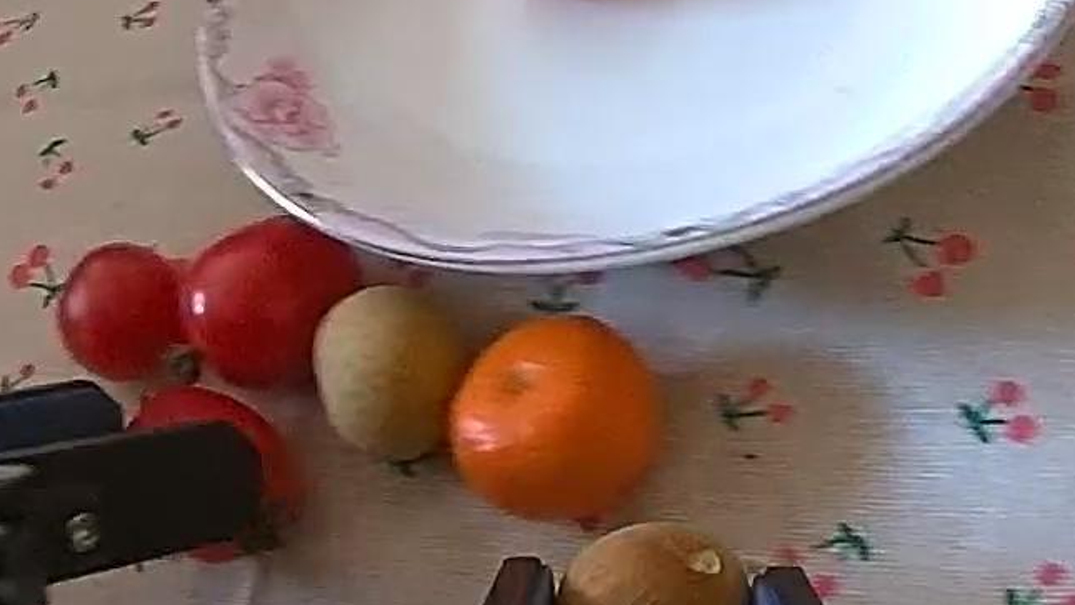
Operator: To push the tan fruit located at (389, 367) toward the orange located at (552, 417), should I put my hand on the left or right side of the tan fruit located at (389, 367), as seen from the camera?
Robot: left
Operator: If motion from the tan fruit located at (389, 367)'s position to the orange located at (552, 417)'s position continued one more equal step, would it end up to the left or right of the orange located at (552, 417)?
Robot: right
